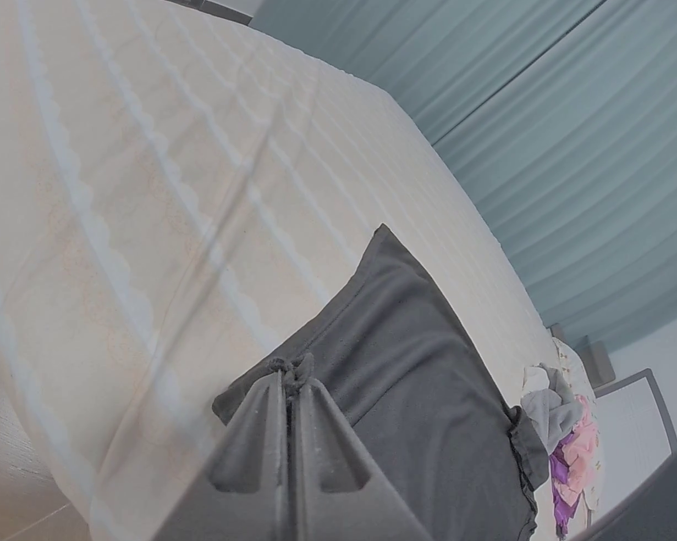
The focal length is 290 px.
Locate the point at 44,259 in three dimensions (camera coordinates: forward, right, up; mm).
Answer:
(107, -160, 1)

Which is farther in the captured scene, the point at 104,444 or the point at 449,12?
the point at 449,12

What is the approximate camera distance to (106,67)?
0.562 ft

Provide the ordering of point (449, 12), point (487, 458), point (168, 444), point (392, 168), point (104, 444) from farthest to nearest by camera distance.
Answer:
point (449, 12) > point (392, 168) > point (487, 458) > point (168, 444) > point (104, 444)

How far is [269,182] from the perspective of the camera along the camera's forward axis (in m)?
0.273

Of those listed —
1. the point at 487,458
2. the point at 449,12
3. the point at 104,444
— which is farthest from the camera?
the point at 449,12

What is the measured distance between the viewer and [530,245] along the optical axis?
4.815 ft

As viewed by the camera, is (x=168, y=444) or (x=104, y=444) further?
(x=168, y=444)

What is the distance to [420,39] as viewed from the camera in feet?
4.141

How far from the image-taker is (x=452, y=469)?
0.921ft

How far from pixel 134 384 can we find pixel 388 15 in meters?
1.944

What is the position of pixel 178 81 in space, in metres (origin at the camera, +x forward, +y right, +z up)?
(0.238, -0.171, 0.207)

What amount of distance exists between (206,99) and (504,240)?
1673 mm

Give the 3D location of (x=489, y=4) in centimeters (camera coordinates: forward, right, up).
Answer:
(103.0, 85.9, 132.3)

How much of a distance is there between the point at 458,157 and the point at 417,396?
1.510 m

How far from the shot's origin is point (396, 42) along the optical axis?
52.07 inches

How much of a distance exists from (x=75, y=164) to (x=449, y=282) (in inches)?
20.98

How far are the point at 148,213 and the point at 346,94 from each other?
66.6 centimetres

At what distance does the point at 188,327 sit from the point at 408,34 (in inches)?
71.48

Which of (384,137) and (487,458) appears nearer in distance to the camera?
(487,458)

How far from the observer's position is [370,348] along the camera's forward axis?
0.257 m

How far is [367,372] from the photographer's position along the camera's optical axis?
9.40 inches

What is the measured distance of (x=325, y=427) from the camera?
74 millimetres
